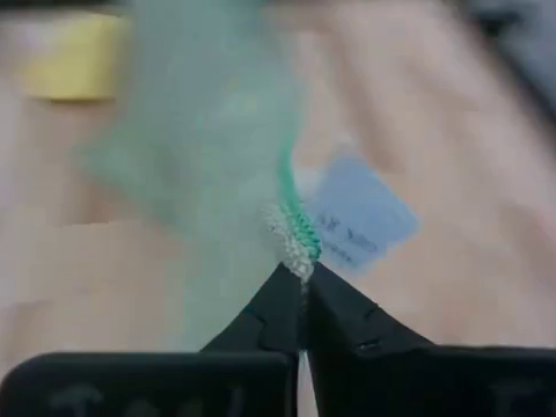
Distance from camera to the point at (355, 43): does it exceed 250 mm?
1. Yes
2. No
1. Yes
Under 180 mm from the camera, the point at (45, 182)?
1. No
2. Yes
1. No
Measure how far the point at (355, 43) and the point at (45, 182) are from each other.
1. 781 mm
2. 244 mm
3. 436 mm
3. 436 mm
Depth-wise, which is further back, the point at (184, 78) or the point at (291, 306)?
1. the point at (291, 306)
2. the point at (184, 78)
2. the point at (184, 78)
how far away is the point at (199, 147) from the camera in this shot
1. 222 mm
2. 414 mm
2. 414 mm
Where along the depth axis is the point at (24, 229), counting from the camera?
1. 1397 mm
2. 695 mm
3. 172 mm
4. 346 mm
4. 346 mm
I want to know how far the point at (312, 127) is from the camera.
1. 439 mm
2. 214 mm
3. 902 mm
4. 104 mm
1. 439 mm
